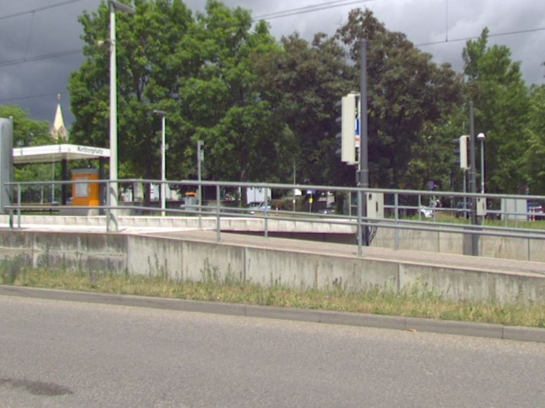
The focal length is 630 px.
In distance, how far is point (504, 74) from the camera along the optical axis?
1281 inches

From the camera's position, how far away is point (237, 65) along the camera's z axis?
3417 centimetres

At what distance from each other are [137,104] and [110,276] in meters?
24.3

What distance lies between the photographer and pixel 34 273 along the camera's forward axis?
10.9m

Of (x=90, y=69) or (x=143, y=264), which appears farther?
(x=90, y=69)

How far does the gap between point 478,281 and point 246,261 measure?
338cm

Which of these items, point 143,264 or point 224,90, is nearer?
point 143,264

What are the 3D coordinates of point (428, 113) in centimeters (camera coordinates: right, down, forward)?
(685, -388, 2724)

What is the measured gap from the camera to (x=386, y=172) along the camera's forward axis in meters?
26.5

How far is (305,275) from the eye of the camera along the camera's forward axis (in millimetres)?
8764

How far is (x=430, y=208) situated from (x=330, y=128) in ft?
33.8

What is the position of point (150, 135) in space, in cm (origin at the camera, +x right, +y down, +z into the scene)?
(-681, -372, 3522)

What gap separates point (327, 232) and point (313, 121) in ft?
37.7

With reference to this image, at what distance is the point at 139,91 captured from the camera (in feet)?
119

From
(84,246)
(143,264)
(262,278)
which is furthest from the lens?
(84,246)

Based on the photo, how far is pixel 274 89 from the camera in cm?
2855

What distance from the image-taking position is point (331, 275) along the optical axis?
845 centimetres

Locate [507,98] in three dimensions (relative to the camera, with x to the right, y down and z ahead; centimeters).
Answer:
(1196, -521, 3142)

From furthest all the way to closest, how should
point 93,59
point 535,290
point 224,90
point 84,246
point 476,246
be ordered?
point 93,59 > point 224,90 > point 476,246 > point 84,246 > point 535,290

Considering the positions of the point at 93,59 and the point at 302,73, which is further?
the point at 93,59

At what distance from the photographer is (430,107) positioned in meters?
27.1

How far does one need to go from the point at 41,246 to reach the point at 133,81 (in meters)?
31.6

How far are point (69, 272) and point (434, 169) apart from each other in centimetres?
2492
